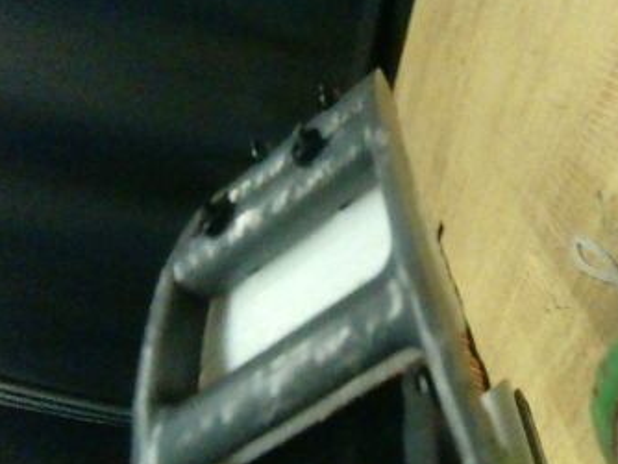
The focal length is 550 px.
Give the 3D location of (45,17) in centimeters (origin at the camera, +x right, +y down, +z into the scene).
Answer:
(-23.2, -18.8, 52.3)

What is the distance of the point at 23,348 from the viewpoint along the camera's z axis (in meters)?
0.606

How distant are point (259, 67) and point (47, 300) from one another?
299 mm

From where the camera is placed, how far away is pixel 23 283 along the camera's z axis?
587mm

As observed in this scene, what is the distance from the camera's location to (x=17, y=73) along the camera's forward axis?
0.534 m

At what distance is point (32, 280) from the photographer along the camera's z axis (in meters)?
0.586

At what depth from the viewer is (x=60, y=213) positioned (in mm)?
570

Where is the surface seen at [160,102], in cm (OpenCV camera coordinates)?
(-14.2, -11.9, 54.8)

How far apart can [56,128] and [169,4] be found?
0.498 feet

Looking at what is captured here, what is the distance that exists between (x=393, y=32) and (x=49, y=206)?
360mm

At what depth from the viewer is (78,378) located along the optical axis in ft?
2.039

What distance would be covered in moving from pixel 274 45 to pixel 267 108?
6.0 cm

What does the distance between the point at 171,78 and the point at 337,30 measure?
0.161m

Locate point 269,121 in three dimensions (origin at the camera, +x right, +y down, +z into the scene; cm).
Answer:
(-4.4, -10.5, 55.9)

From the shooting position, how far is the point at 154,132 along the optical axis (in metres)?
0.555

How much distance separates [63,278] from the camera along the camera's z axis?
23.11 inches

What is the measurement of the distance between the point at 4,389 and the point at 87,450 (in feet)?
0.331

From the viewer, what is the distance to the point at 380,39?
0.544m
